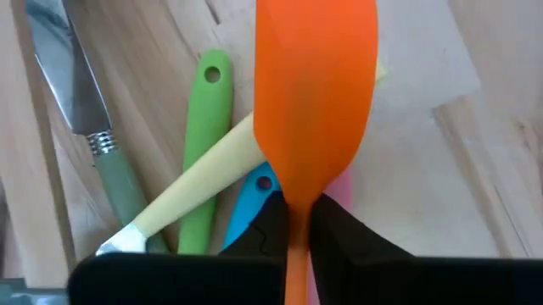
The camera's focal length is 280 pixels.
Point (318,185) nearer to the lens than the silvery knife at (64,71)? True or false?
true
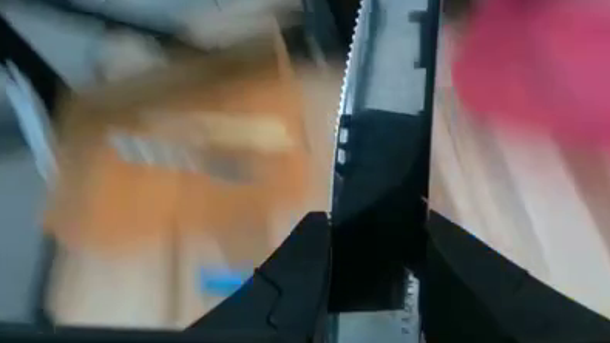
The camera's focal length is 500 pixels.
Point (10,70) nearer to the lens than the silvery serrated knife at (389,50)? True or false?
false
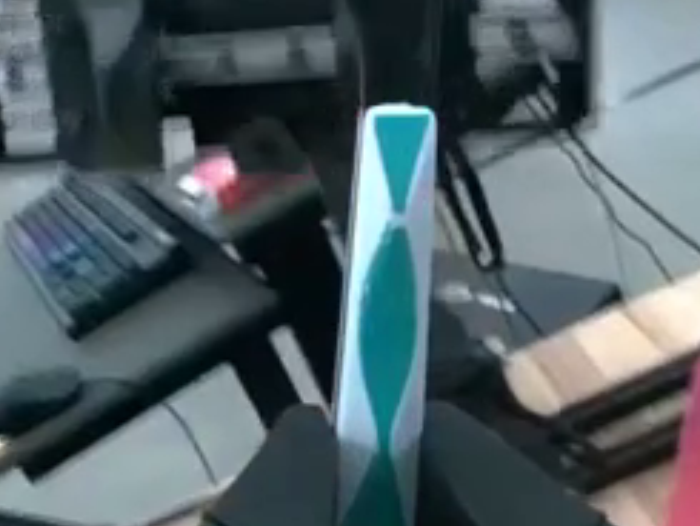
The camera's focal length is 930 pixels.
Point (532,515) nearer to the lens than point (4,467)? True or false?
true
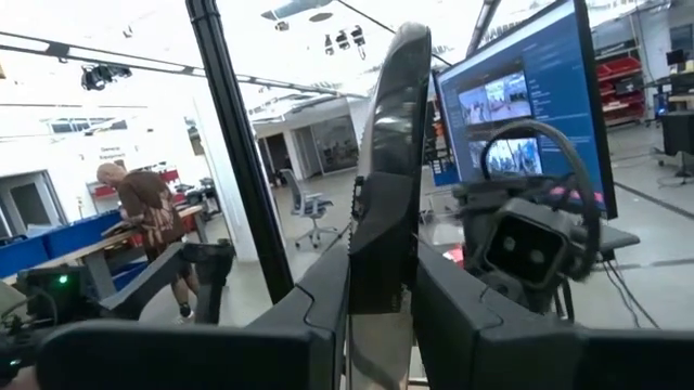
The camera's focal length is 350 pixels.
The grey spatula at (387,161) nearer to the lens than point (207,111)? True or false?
true
